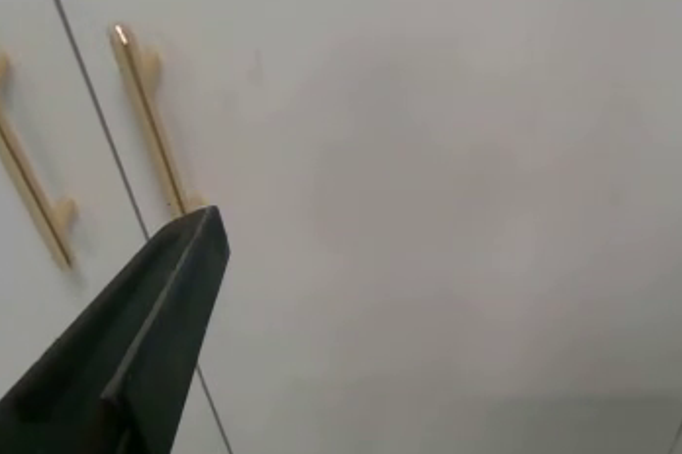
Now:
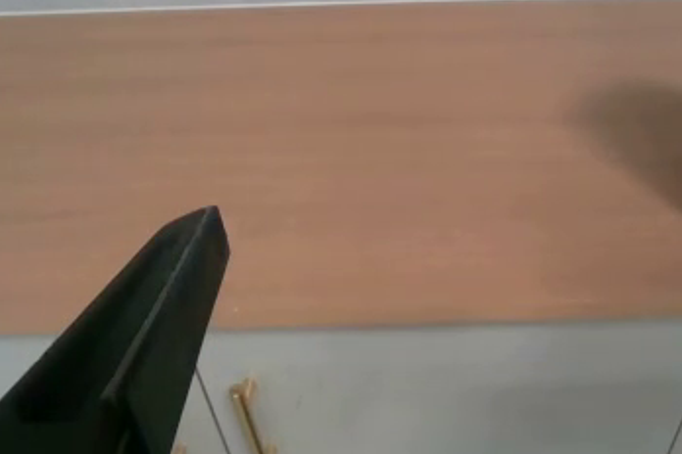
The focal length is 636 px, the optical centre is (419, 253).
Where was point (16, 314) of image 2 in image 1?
out of view
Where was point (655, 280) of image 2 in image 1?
out of view
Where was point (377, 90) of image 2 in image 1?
out of view
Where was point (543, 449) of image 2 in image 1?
[599, 209]
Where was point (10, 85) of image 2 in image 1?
out of view
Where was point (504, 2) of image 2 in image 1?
out of view
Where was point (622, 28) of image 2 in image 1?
out of view
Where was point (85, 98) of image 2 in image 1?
out of view
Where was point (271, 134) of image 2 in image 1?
out of view
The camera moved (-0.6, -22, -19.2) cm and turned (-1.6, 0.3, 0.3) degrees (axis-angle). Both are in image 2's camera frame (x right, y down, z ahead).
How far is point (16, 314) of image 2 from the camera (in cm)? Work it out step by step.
In image 1: out of view, so can't triangulate
Estimated depth ≈ 43.1 cm
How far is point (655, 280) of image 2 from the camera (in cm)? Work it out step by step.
In image 1: out of view, so can't triangulate
Estimated depth ≈ 44.9 cm
